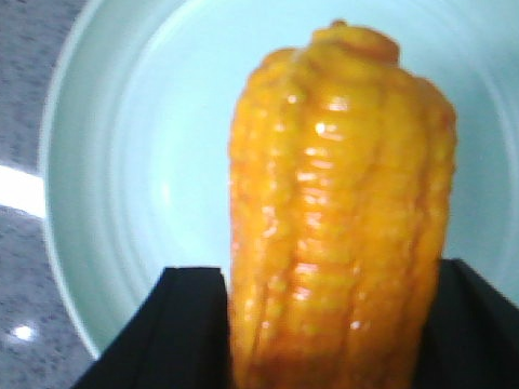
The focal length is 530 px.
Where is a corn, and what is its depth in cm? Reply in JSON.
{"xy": [343, 141], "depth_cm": 8.3}
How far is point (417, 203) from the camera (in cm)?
8.8
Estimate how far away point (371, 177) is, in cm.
8.5
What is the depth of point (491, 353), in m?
0.09
